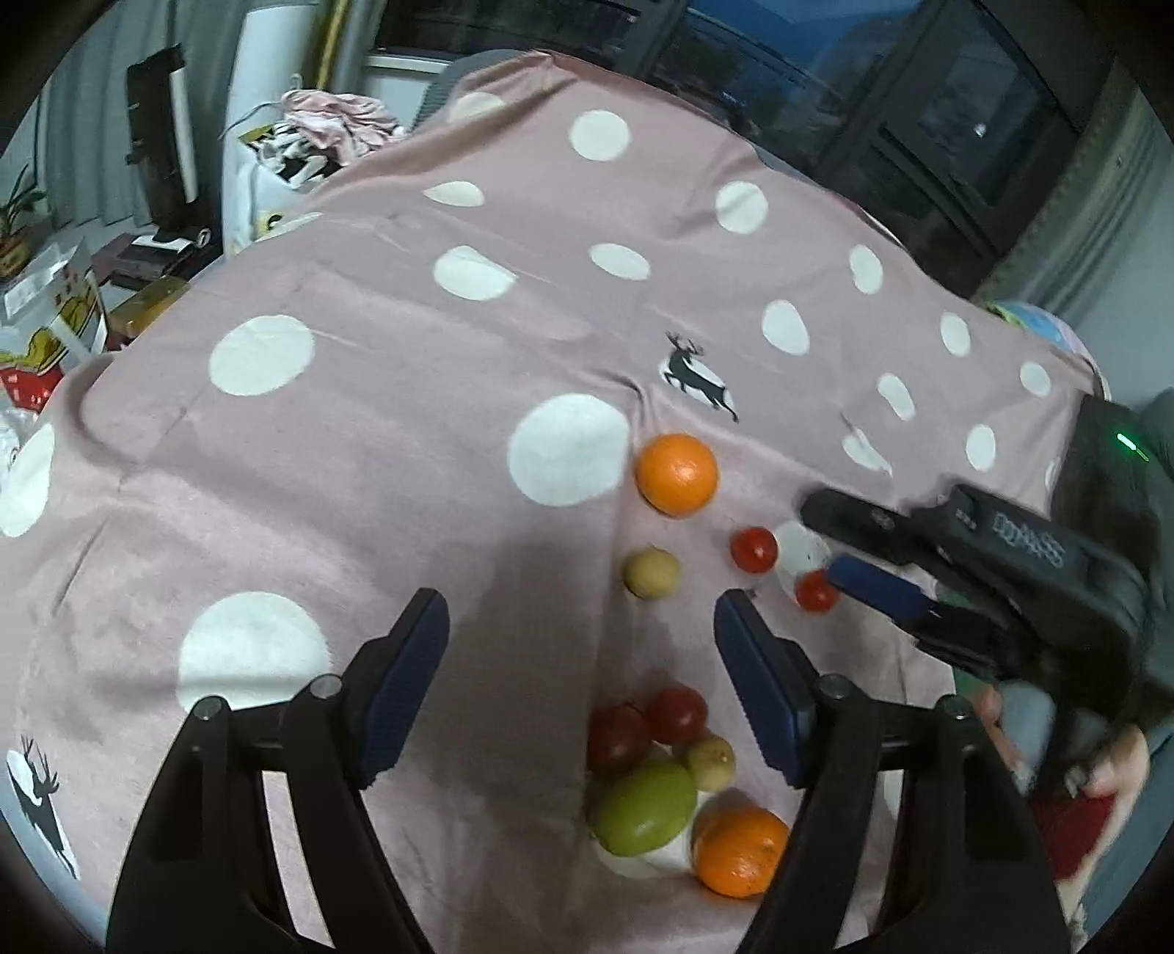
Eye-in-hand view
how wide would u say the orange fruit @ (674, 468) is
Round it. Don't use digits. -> four centimetres
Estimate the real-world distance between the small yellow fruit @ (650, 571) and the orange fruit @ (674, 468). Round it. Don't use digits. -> six centimetres
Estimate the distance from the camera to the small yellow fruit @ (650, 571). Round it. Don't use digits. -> twenty-one centimetres
